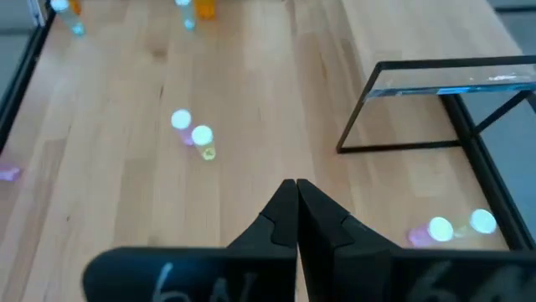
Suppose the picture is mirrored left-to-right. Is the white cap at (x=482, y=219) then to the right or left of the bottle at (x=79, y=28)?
left
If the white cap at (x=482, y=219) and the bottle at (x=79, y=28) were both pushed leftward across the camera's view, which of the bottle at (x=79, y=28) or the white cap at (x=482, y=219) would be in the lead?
the bottle
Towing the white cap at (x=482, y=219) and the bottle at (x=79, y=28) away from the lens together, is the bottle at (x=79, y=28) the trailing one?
no
